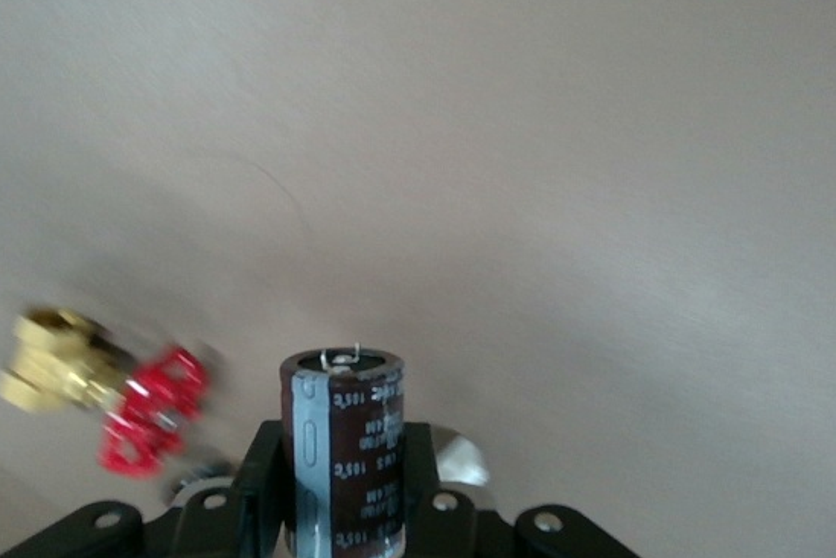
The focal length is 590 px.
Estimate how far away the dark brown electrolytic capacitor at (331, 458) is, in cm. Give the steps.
Actual span ~ 2.7 cm
Edge pixels: (288, 458), (401, 458)
Span in the image = 401 - 288 = 113 px
Depth = focal length * actual span / span in the image = 590 * 2.7 / 113 = 14.1 cm
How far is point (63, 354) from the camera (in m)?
0.226
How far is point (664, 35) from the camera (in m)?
0.241
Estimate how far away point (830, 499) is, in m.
0.281
